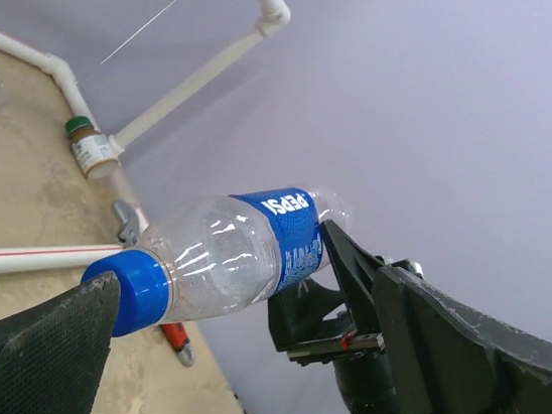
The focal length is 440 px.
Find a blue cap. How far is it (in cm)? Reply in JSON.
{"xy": [141, 276], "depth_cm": 15.8}
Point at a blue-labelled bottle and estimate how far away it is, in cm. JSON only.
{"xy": [234, 247], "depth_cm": 20.7}
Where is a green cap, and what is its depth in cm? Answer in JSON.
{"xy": [80, 121], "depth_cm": 67.8}
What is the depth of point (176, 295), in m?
0.172
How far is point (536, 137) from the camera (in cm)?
61.9
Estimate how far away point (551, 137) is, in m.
0.613
